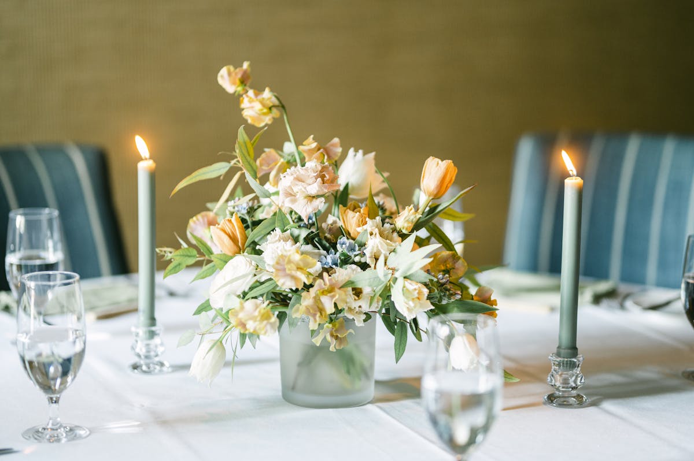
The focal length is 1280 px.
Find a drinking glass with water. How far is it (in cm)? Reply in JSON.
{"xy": [51, 344], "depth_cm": 143.4}
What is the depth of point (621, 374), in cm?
175.5
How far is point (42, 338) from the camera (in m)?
1.43
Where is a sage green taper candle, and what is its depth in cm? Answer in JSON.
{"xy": [571, 263], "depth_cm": 160.0}
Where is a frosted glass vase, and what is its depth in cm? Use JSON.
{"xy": [327, 367], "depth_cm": 158.3}
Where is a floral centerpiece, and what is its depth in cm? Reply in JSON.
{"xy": [316, 245], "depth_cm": 158.9}
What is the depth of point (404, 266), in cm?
149.1
